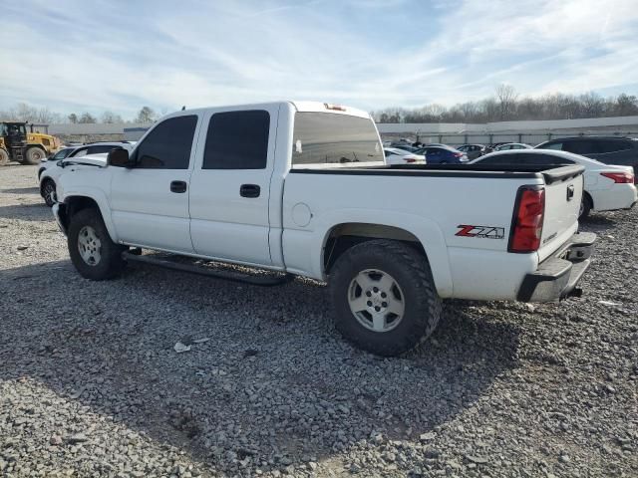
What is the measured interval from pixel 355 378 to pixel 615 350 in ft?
7.24

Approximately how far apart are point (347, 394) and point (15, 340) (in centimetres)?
308

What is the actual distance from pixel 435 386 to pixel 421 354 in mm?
515

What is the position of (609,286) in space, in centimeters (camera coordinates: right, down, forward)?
(339, 55, 551)

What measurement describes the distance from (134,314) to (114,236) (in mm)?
1221

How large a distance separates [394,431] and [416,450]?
22 centimetres

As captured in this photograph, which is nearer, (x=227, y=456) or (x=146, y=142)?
(x=227, y=456)

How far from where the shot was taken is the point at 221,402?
3.25 meters

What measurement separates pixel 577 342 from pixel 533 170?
1584 millimetres

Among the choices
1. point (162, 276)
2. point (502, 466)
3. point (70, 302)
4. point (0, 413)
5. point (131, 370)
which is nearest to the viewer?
point (502, 466)

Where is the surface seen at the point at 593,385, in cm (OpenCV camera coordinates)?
(197, 106, 339)

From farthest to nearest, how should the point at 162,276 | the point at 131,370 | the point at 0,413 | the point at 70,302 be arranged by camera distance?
the point at 162,276 → the point at 70,302 → the point at 131,370 → the point at 0,413

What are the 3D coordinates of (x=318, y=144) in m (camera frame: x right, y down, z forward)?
(0.00, -0.91, 4.58)

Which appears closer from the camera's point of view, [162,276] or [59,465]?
[59,465]

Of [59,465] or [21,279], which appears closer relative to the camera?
[59,465]

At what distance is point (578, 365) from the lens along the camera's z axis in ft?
12.1

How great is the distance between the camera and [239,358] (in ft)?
12.8

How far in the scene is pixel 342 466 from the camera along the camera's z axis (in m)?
2.64

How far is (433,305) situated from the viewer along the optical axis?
3.56 meters

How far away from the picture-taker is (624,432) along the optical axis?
286 cm

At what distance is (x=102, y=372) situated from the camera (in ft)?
12.0

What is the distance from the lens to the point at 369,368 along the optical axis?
12.1ft

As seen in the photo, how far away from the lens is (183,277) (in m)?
6.19
